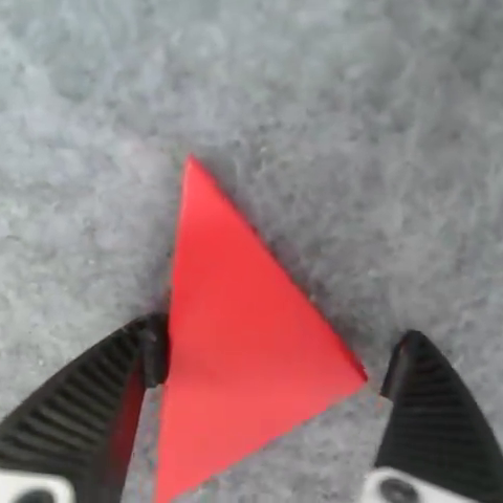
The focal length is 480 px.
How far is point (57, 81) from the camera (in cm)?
9.6
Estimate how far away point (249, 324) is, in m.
0.110
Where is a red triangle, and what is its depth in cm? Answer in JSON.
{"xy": [260, 364], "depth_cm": 11.4}
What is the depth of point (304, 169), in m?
0.102
